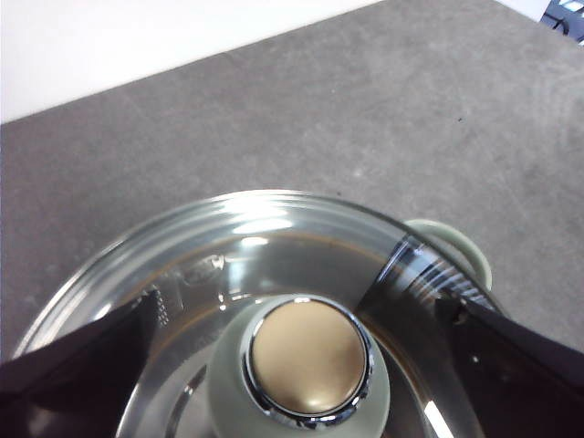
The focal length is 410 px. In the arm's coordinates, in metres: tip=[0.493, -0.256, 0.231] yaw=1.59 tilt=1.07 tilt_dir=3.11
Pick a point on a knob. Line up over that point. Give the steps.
Knob: pixel (309, 359)
Where the gripper would land: (293, 332)
Offset right in the image ~ 0.006 m
Offset up in the image ~ -0.009 m
Image right, in the arm's axes = (cos(yaw), sin(yaw)) = (cos(1.59), sin(1.59)) = (-0.019, 1.000)
Image up, in the arm's axes = (-sin(yaw), cos(yaw)) = (-1.000, -0.019)
Move = offset right * image right + offset up * image up = 0.006 * (-0.019, 1.000) + (-0.009) * (-1.000, -0.019) = (0.009, 0.006) m
New position = tip + move = (0.493, -0.256) + (0.009, 0.006) = (0.502, -0.250) m
Length of the move = sqrt(0.009**2 + 0.006**2) = 0.011 m
Lined up before moving (within 0.02 m)? 0.011 < 0.02, so yes
